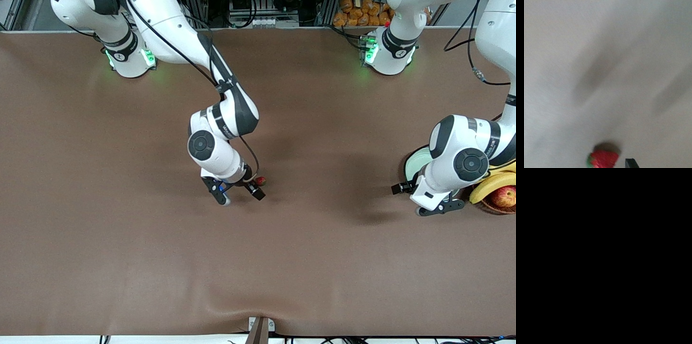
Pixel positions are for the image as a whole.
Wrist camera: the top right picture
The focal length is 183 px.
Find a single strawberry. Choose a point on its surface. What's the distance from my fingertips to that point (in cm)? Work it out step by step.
Where the fingertips would meet: pixel (571, 161), depth ≈ 16.4 cm
Single strawberry: pixel (603, 163), depth ≈ 22.6 cm
Ahead = object depth − fingertip depth = 22.6 − 16.4 = 6.2 cm
Right of the fingertips ≈ 3.5 cm
Down from the fingertips ≈ 2.5 cm
Straight-line distance = √(ahead² + right² + down²) = √(6.2² + 3.5² + 2.5²) = 7.5 cm
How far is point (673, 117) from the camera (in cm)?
20.6
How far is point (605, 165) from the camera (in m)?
0.23
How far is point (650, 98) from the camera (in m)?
0.20
